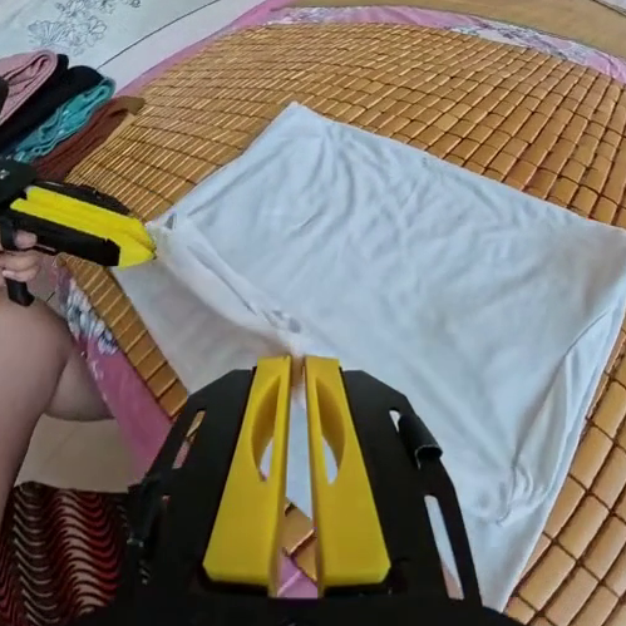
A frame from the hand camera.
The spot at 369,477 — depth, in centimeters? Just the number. 7.2
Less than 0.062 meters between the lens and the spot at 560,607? no
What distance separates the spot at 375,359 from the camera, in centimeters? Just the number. 23.8
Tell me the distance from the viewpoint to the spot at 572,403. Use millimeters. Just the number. 178
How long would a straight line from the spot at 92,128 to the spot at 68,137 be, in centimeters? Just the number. 5.2
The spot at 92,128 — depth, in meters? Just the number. 0.589
